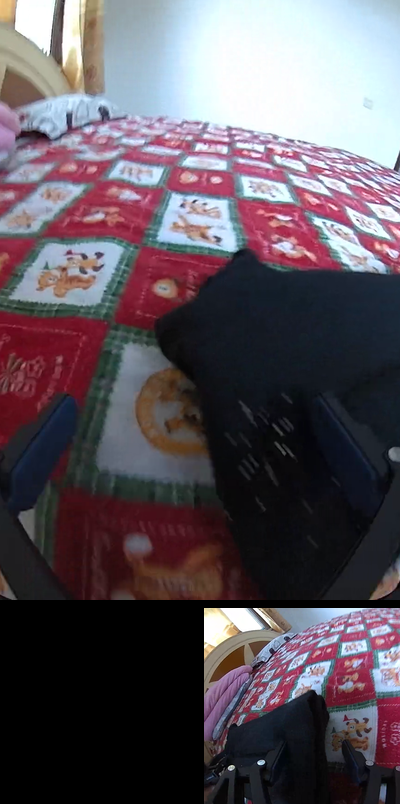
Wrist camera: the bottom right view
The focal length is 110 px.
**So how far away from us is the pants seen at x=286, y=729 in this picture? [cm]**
About 12 centimeters

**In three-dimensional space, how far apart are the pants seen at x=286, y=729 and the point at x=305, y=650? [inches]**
About 15 inches

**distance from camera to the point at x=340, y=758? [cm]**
About 11 centimeters

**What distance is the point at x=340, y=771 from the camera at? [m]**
About 0.10 meters

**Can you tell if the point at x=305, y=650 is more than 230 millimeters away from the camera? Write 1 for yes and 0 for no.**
1

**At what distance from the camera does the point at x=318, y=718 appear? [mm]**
About 123 millimeters

